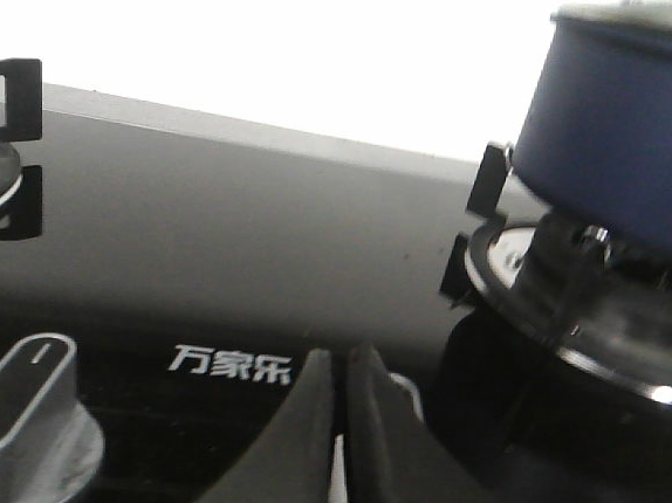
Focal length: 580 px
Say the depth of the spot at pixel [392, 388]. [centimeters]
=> roughly 9.6 centimeters
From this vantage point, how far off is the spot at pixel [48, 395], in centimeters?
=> roughly 14.8 centimeters
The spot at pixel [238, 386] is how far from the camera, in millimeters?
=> roughly 224 millimeters
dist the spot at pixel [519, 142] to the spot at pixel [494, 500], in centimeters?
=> roughly 26.8 centimeters
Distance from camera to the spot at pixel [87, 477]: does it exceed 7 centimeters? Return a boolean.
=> true
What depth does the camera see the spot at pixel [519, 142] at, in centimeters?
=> roughly 30.9 centimeters
